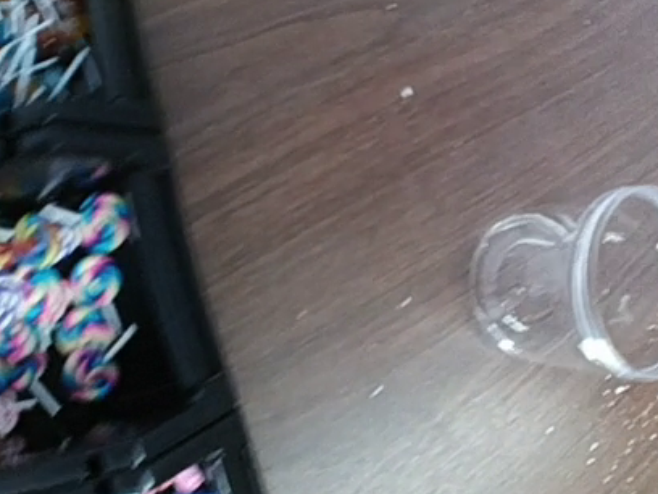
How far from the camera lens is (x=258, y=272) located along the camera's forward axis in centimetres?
26.0

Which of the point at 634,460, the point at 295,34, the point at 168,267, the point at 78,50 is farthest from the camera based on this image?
the point at 634,460

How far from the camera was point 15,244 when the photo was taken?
21.4 centimetres

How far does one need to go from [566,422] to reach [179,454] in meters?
0.234

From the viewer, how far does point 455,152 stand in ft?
0.958

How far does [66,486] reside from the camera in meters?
0.158

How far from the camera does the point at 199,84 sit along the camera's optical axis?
25.9 centimetres

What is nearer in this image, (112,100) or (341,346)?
(112,100)

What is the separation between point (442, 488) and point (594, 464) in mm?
113

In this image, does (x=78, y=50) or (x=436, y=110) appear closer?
(x=78, y=50)

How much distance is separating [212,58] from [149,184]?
0.088 metres

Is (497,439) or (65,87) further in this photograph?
(497,439)

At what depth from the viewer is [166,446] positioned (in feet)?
0.587

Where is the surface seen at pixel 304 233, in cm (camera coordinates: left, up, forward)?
(1.2, 0.7, 26.7)

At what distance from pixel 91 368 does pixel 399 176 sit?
180 millimetres

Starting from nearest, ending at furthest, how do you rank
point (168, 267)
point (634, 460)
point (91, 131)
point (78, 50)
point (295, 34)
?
point (91, 131), point (168, 267), point (78, 50), point (295, 34), point (634, 460)

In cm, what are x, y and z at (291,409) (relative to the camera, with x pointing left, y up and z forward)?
(1.8, -8.0, 25.9)

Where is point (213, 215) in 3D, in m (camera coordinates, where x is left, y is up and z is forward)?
(0.055, 0.015, 0.257)

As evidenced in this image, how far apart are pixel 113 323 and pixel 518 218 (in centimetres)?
22.3

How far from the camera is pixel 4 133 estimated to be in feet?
0.527

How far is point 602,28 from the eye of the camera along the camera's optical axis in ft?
1.090

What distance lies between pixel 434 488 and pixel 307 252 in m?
0.147

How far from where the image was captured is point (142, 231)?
0.206m
